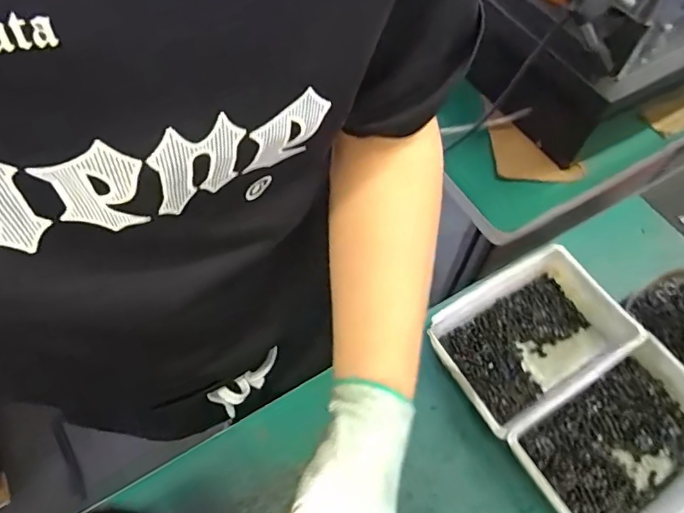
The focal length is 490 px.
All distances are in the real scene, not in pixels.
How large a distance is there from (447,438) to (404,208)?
0.31m

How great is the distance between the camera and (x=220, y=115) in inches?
7.64

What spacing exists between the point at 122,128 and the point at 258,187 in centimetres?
11.5

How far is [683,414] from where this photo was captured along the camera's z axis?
51.4 centimetres

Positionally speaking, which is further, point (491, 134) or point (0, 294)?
point (491, 134)

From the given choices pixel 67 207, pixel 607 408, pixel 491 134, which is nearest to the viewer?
pixel 67 207

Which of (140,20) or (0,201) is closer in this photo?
(140,20)

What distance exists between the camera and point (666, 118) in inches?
29.44

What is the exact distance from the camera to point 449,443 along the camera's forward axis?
525 millimetres

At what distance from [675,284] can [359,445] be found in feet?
1.65

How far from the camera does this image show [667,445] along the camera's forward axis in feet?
1.67

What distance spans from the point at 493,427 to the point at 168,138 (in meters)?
0.42

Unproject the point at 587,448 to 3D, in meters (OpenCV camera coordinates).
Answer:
(0.247, 0.193, 0.501)

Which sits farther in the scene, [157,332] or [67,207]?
[157,332]

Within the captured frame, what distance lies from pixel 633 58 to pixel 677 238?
9.21 inches

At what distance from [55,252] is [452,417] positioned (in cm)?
43.8

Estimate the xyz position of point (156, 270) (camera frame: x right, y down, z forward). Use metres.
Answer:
(-0.101, 0.008, 0.265)

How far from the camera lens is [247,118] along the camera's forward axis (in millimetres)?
203

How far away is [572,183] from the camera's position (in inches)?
27.09

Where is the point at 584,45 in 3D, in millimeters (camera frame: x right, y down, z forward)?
(275, -241, 565)

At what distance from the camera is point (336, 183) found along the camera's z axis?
35.0cm

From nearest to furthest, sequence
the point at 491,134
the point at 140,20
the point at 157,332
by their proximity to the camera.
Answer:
the point at 140,20
the point at 157,332
the point at 491,134

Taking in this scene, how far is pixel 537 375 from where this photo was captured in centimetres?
55.2
